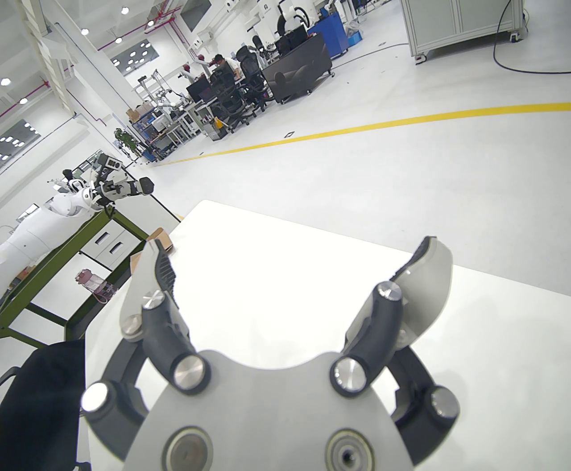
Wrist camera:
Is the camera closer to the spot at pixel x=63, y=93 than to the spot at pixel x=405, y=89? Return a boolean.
False
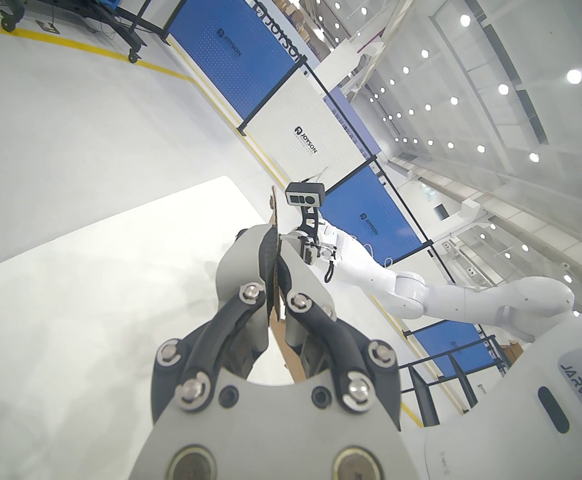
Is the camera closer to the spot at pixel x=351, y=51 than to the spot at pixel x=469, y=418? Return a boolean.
False
